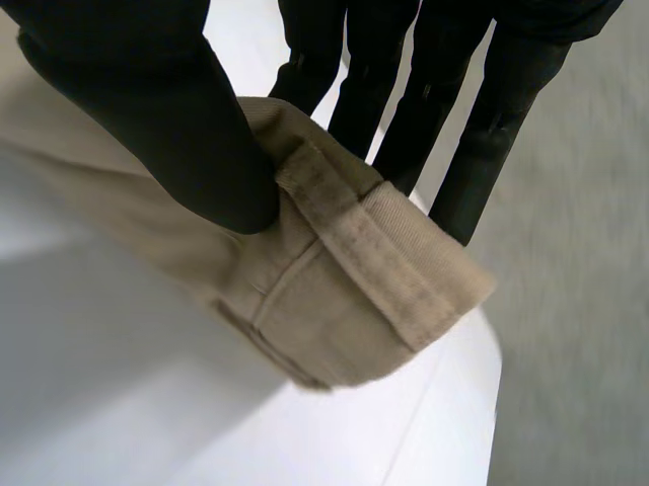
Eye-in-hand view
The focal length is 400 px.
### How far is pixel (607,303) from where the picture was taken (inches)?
22.6 in

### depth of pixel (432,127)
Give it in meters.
0.143 m

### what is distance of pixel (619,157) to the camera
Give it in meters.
0.524 m

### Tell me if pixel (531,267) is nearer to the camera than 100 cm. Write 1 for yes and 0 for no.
1

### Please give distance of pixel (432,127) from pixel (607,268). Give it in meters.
0.565 m

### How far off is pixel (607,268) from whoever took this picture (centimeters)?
56.4 cm

